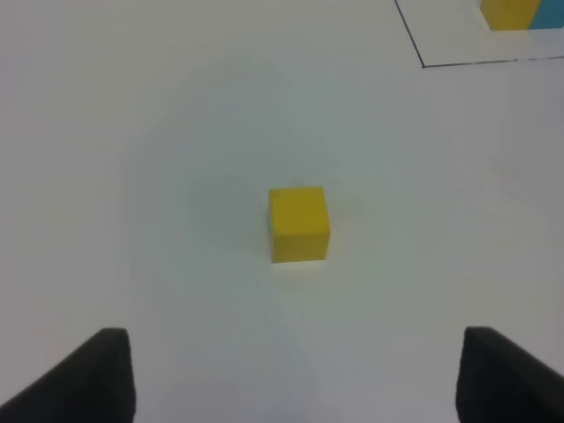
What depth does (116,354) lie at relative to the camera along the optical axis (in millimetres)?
114

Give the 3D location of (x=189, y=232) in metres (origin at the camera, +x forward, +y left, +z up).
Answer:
(0.392, 0.071, -0.013)

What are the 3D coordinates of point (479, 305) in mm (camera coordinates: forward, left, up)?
(373, -134, -63)

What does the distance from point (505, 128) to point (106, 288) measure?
1.177 ft

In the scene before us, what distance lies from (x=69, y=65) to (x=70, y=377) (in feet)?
1.469

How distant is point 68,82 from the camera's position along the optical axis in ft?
1.555

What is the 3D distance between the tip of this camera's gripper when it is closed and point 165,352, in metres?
0.236

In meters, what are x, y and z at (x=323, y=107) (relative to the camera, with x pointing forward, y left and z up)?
(0.479, -0.033, 0.097)

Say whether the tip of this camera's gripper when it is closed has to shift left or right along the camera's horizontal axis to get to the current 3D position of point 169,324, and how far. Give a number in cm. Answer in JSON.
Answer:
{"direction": "left", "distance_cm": 8.0}

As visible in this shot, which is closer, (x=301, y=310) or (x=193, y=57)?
(x=301, y=310)

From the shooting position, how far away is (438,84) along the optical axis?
50.7 cm

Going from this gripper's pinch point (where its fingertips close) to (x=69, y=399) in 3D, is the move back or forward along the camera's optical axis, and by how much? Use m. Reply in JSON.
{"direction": "back", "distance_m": 0.028}

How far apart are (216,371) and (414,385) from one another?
0.124 meters

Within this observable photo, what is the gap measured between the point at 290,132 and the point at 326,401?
0.227 meters

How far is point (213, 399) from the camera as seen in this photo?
1.062 ft

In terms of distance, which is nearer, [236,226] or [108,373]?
[108,373]

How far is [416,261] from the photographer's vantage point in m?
0.391

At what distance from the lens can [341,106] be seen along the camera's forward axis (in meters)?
0.481

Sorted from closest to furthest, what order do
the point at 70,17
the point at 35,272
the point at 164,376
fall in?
the point at 164,376 < the point at 35,272 < the point at 70,17

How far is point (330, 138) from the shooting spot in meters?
0.457

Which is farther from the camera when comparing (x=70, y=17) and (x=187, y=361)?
(x=70, y=17)

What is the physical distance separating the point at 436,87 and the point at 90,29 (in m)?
0.334

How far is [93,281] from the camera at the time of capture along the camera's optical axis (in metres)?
0.364

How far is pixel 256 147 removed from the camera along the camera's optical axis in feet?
1.462

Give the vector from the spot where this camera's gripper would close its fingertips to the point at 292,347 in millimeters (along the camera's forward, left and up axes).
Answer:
(222, 0, -56)

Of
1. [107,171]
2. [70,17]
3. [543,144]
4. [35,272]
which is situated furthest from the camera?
[70,17]

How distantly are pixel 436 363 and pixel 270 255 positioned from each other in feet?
0.437
